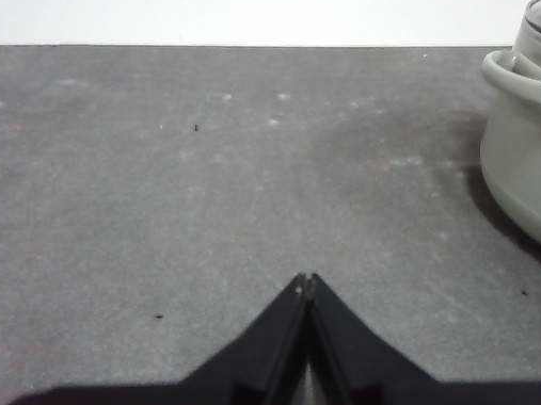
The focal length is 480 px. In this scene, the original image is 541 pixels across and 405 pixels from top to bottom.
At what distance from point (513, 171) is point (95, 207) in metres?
0.294

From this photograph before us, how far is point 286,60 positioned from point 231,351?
1.954 feet

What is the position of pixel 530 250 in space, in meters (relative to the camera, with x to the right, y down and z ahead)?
(0.179, 0.033, 0.323)

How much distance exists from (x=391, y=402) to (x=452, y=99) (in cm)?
53.9

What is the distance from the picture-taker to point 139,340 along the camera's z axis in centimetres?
26.6

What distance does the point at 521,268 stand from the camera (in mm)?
309

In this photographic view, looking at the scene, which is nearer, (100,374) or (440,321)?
(100,374)

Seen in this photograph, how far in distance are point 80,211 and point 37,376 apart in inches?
5.46

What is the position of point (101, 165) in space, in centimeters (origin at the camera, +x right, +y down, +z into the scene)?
(-13.9, -3.1, 41.4)

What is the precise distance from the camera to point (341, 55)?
0.664 m

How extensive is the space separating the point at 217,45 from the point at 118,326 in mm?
512

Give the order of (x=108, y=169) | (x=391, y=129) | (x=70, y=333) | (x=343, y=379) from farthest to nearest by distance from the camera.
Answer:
(x=391, y=129), (x=108, y=169), (x=70, y=333), (x=343, y=379)

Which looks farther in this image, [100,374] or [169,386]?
[100,374]

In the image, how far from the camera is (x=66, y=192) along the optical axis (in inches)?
15.05

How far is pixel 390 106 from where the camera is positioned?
1.710 feet

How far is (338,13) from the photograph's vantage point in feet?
2.227

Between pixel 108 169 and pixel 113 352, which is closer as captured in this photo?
pixel 113 352

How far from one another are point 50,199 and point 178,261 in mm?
125

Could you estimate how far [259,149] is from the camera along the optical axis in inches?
17.28

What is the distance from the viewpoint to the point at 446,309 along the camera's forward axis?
0.919ft

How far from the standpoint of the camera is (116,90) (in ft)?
1.808

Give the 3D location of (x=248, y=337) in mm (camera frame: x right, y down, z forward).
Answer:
(-4, 26, 95)

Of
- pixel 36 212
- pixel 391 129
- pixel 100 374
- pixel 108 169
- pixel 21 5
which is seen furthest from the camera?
pixel 21 5
